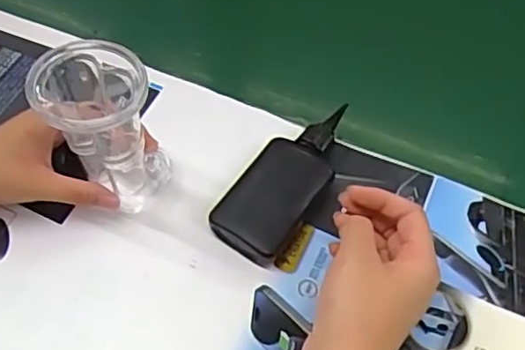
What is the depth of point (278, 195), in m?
0.452
